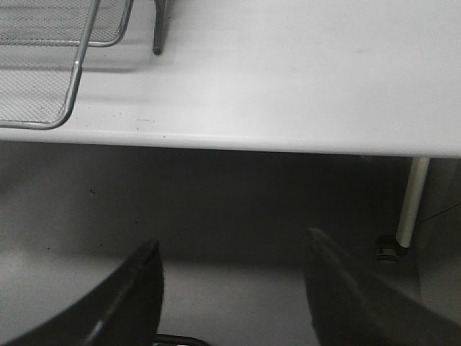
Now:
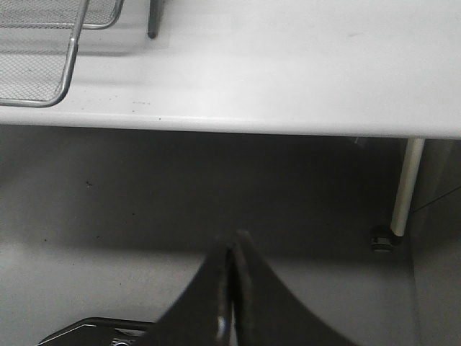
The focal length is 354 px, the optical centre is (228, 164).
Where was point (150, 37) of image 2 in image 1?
[156, 54]
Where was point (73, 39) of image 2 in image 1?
[77, 62]
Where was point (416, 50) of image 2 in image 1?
[425, 68]
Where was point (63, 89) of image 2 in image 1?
[67, 111]
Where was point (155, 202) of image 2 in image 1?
[158, 210]
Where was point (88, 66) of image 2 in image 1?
[92, 83]
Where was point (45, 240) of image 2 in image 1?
[48, 248]
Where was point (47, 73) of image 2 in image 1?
[51, 90]
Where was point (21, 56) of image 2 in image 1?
[26, 72]
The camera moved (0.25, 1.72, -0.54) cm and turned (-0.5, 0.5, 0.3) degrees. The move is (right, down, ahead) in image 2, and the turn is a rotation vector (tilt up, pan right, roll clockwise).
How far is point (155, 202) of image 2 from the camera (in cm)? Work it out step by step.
In image 1: (158, 210)
Lens distortion: small
With the camera's turn undone = (158, 210) rotated by (0.5, -0.5, -0.3) degrees = (155, 207)
Disparity in y = 207 - 202 = 5 px, too small to triangulate
Depth by eye: about 116.2 cm
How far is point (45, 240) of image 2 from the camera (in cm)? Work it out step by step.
In image 1: (48, 248)
Lens distortion: small
With the camera's turn undone = (48, 248) rotated by (0.5, -0.5, -0.3) degrees = (45, 246)
Disparity in y = 246 - 240 = 6 px, too small to triangulate
Depth by eye: about 113.8 cm
